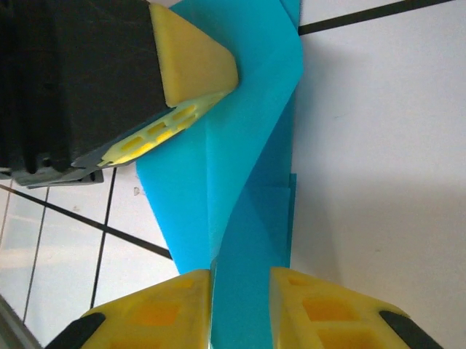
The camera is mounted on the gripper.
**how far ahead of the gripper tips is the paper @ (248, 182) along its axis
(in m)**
0.028 metres.

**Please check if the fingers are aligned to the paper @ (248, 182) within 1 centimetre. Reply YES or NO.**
NO

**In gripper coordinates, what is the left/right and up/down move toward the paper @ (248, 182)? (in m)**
Right 0.004 metres, up 0.022 metres.

